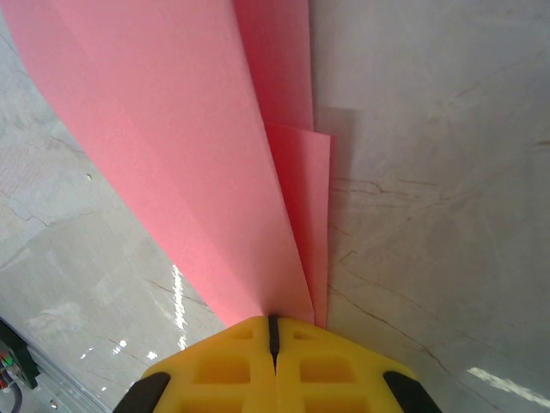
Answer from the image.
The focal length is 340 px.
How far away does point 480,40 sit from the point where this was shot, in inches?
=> approximately 1.7 in
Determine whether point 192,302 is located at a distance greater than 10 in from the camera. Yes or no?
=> no
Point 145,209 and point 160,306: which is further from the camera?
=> point 160,306
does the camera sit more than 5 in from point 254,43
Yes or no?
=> no
